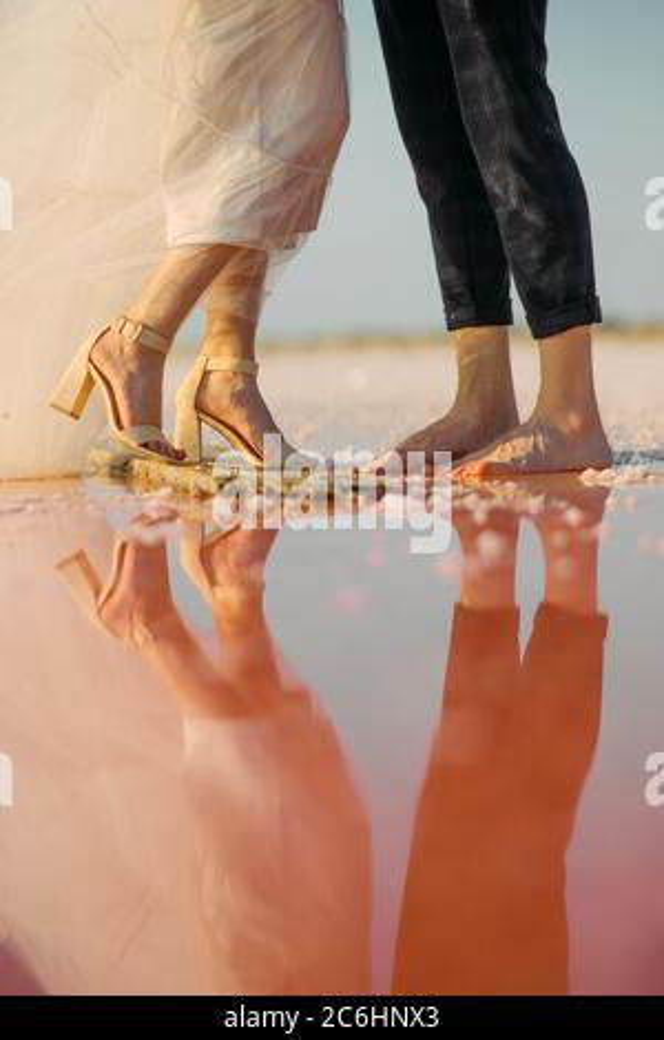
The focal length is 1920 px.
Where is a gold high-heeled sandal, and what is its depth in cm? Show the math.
Pixel: (94, 379)
Opposite edges: (94, 337), (138, 456)
Size in pixels = √((138 − 94)² + (456 − 337)²) = 127 px
Physical size ≈ 18.0 cm
Depth = focal length × physical size ÷ size in pixels = 1920 × 18.0 ÷ 127 = 272.1 cm
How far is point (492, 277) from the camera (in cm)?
282.1
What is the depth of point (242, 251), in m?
2.63
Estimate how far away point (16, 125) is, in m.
2.82
